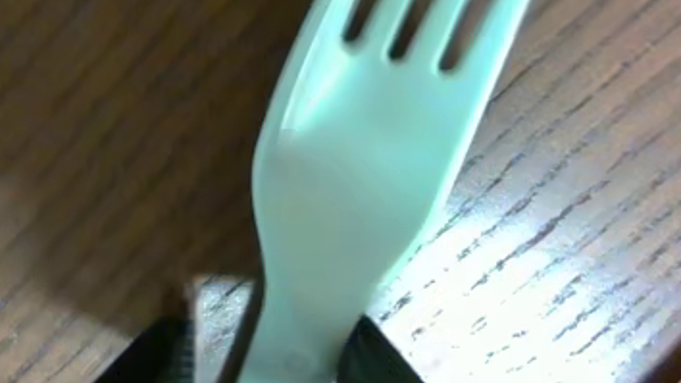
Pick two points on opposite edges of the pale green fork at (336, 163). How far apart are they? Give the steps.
True size ~ 2.6 cm
Edge pixels: (260, 131), (441, 207)
Apparent size = sqrt((441 - 260)**2 + (207 - 131)**2) = 196 px
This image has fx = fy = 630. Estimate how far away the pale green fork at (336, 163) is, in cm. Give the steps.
Depth = focal length * true size / apparent size = 630 * 2.6 / 196 = 8.4 cm
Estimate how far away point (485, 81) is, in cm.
7.9
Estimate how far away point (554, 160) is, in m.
0.085
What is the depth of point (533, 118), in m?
0.083
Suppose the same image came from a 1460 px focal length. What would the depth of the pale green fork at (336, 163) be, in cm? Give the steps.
Depth = focal length * true size / apparent size = 1460 * 2.6 / 196 = 19.4 cm
